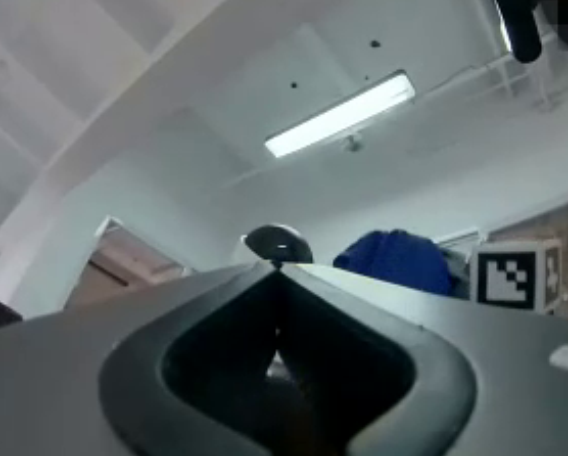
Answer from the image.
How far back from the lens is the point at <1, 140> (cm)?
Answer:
339.7 cm
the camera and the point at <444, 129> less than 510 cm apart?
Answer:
Yep
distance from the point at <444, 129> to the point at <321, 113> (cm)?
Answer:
136.6 cm
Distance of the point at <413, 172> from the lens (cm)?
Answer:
269.7 cm
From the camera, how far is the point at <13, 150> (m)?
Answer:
3.558 m
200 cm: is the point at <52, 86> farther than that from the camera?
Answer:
Yep
